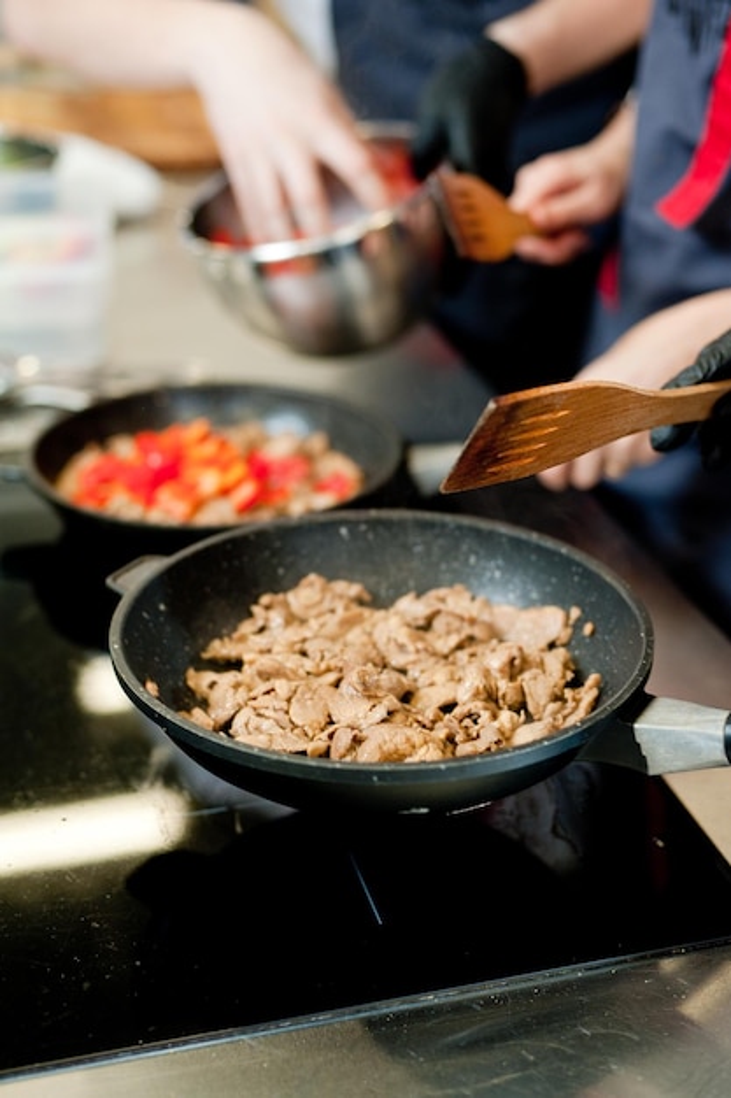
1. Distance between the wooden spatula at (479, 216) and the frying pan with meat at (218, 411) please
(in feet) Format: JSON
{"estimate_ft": 1}
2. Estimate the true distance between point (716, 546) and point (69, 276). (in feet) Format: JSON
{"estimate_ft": 2}
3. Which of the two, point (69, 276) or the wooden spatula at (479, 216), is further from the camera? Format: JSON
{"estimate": "point (69, 276)"}
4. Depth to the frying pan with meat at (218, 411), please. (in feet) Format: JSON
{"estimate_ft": 5}
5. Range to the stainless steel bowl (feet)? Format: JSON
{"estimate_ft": 5}
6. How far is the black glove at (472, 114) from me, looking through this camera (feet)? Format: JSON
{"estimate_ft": 5}
